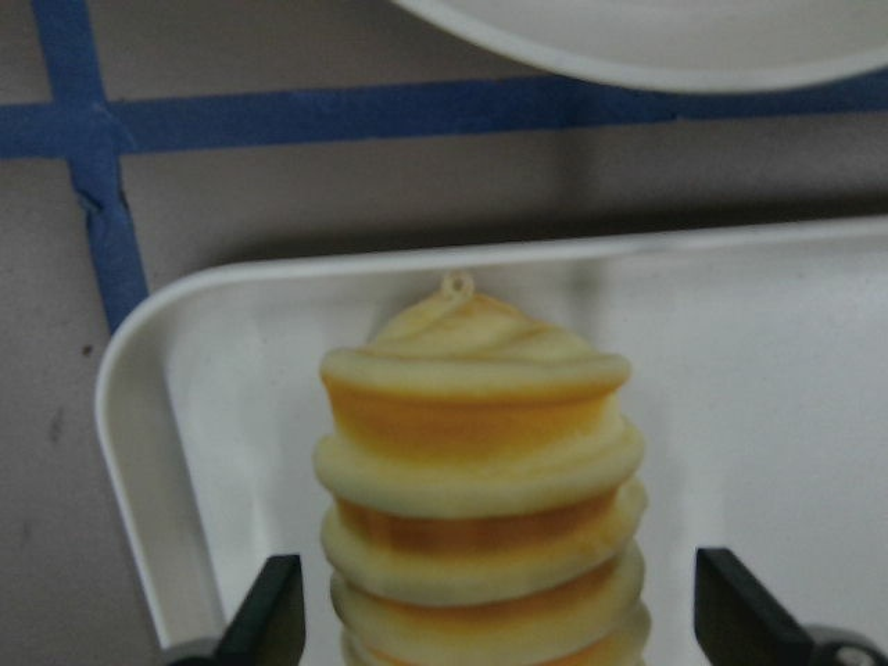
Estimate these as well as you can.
claw tip to the white tray near <751, 329> distance: 3.3 inches.
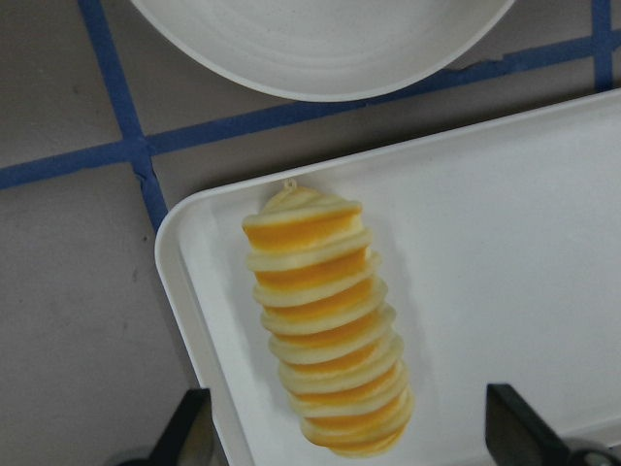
claw tip to the white tray near <492, 216> distance: 5.4 inches.
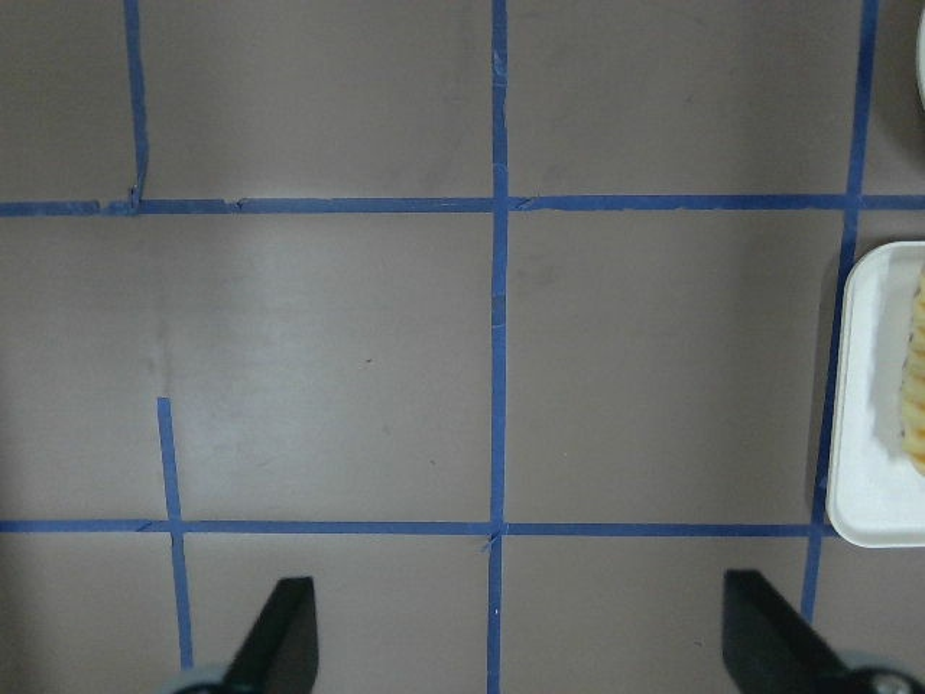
claw tip to the white tray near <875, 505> distance: 17.4 inches.
